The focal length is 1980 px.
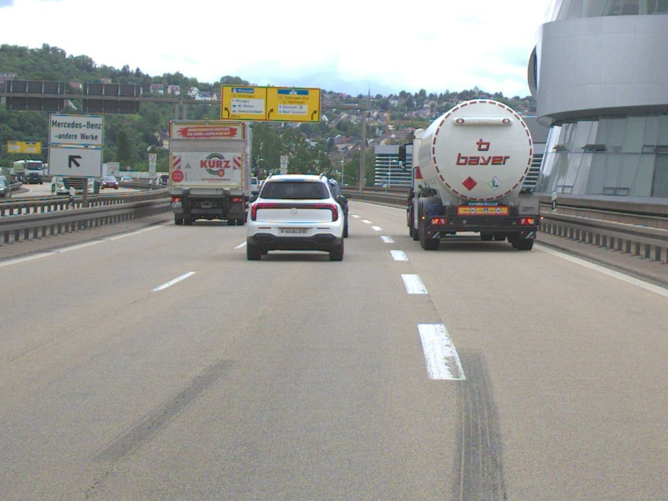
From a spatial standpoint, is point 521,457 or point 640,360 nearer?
point 521,457

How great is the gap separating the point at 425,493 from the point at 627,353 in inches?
332

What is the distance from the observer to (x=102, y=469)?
1069 cm

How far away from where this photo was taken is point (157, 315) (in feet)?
74.2

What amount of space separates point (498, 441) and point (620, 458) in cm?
99

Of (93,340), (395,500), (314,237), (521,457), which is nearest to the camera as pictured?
(395,500)

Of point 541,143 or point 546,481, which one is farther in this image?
point 541,143

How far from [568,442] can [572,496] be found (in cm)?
206

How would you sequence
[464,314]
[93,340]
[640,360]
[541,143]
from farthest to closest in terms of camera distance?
[541,143], [464,314], [93,340], [640,360]

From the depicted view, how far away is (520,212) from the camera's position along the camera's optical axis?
4300cm

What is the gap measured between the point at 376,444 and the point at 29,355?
634 cm

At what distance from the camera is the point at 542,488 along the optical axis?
33.0ft

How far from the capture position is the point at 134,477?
1038 centimetres

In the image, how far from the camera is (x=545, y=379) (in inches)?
614

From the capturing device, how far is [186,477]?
10.4 metres

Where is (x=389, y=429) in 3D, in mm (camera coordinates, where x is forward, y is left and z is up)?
(12417, -351, -1116)

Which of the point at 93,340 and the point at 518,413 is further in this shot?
the point at 93,340

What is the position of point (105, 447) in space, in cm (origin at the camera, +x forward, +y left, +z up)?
(1150, 132, -113)

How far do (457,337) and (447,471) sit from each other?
9098mm

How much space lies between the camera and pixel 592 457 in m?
11.2

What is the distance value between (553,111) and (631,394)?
28994 mm

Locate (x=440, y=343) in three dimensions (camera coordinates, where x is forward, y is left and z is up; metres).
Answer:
(19.07, -1.02, -0.89)

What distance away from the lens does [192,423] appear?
12.6 metres
